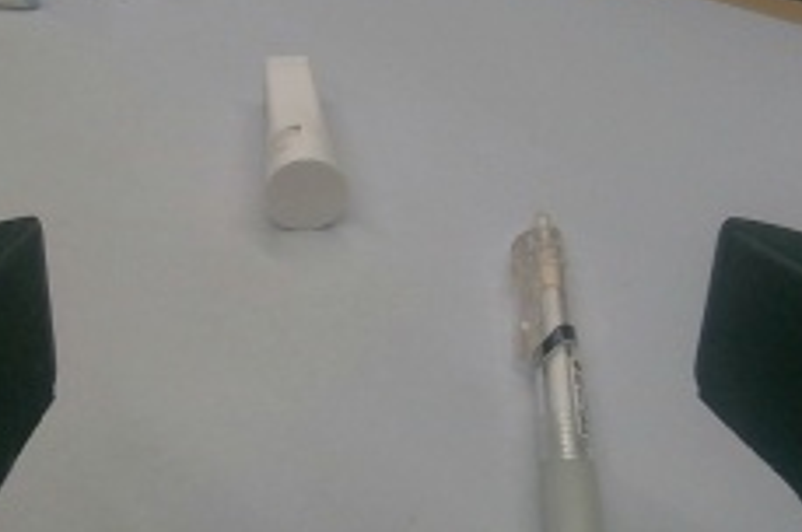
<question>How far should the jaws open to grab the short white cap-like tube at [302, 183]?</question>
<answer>0.8 inches.</answer>
